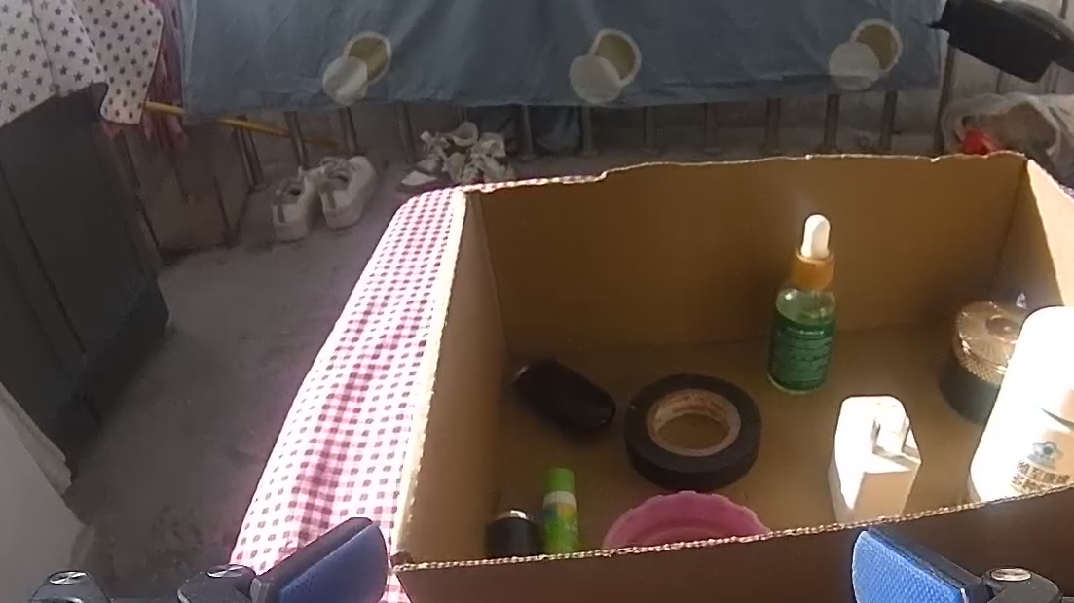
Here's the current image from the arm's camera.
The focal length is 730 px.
**Based on the image, is the tall dropper bottle less than 0.6in across?
Options: Yes | No**
No

**To head to the cardboard box at (636, 275), should the tape roll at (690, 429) move down or up in the image?
Options: down | up**
up

**Horizontal position check: is the tall dropper bottle right or left of the cardboard box at (636, 275) in the image?
Options: right | left**
right

**If the tape roll were slid to the tall dropper bottle, which way would it move in the image, down or up?
Options: down | up**
up

